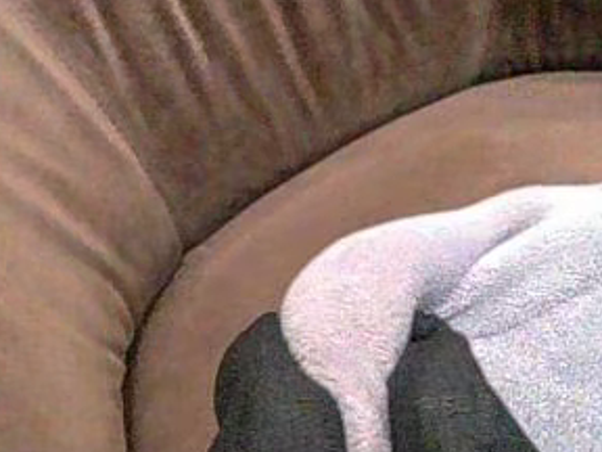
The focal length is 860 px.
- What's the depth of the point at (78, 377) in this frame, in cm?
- about 47.8 centimetres
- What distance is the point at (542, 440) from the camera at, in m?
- about 0.087 metres
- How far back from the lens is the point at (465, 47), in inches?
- about 29.7 inches
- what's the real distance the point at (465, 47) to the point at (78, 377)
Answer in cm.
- about 44.9 centimetres
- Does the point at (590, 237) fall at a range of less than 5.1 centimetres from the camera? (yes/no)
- no
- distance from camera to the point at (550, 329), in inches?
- about 3.8 inches
